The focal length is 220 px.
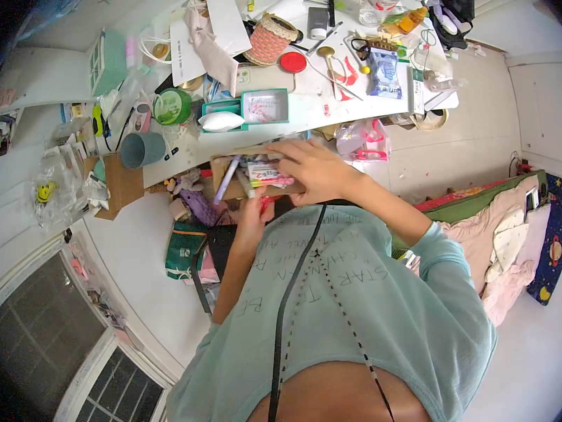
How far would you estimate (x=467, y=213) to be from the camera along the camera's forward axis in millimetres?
794

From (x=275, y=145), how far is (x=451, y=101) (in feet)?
1.739

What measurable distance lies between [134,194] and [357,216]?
0.611m

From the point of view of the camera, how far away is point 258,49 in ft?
1.206

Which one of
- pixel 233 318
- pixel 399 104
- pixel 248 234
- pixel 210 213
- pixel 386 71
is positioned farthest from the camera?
pixel 210 213

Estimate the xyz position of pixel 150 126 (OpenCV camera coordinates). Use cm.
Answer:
(-38.0, -24.6, 50.5)

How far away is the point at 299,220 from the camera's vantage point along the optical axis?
1.413 feet

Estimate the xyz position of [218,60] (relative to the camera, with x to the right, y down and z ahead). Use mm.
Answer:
(-134, -316, 359)

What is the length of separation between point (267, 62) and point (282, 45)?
5.5cm

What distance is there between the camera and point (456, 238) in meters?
0.802

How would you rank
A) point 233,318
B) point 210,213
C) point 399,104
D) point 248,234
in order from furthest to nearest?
point 210,213 → point 399,104 → point 248,234 → point 233,318

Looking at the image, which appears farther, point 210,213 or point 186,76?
point 210,213

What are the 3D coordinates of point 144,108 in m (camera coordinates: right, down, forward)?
(-0.400, -0.300, 0.482)

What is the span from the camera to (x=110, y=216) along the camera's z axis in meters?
0.449

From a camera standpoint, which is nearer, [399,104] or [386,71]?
[386,71]

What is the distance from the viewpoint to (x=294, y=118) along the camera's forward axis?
0.494 metres

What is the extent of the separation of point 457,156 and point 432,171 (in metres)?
0.249

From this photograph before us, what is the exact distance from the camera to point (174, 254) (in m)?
1.020

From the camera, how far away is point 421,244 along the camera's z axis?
0.278 m

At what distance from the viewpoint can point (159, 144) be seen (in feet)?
1.727

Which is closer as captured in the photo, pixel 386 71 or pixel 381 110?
pixel 386 71

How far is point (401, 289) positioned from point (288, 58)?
1.737 ft

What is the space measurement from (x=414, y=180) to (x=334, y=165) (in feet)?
3.635
